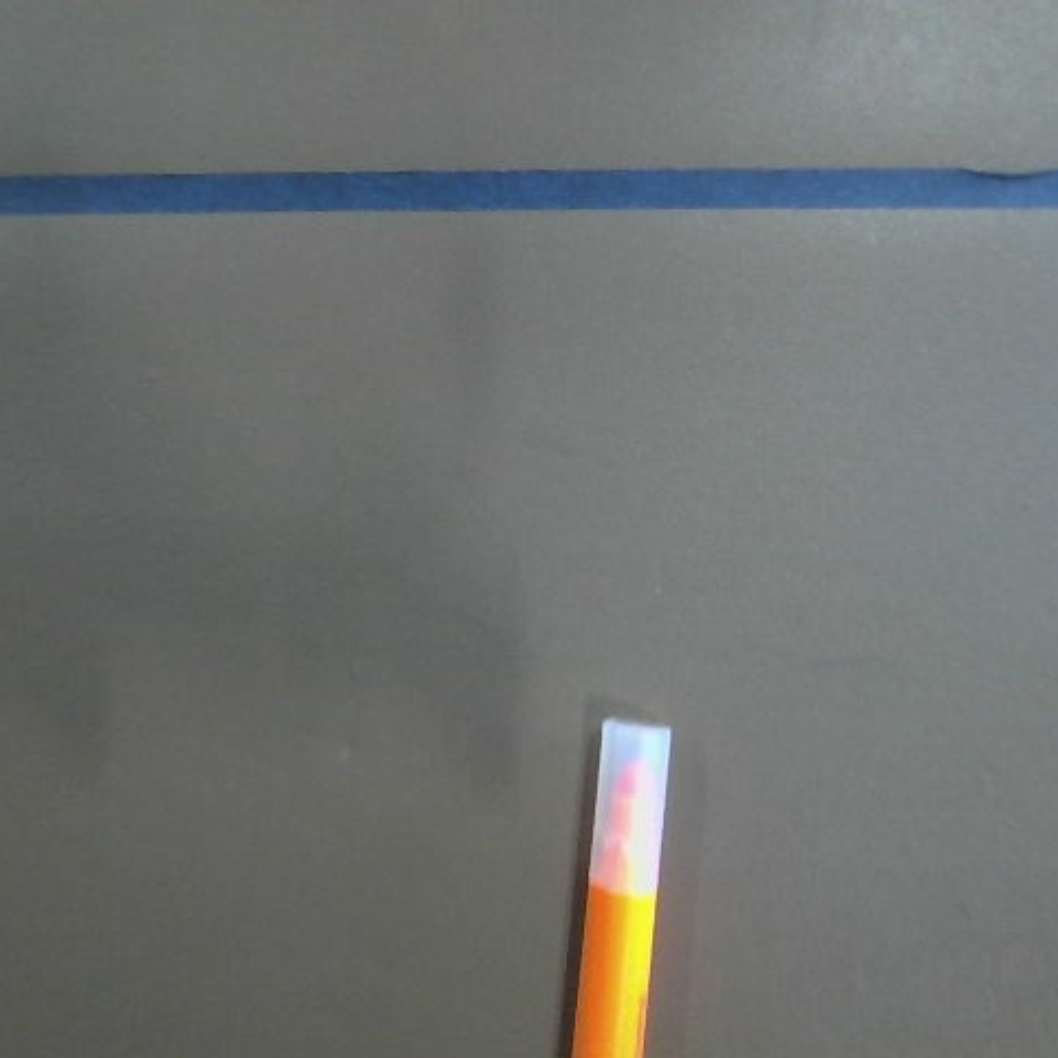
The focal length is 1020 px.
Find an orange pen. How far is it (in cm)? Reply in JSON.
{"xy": [624, 876], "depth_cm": 23.2}
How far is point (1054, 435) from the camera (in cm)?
24.5
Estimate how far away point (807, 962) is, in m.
0.238
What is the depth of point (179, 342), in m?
0.253
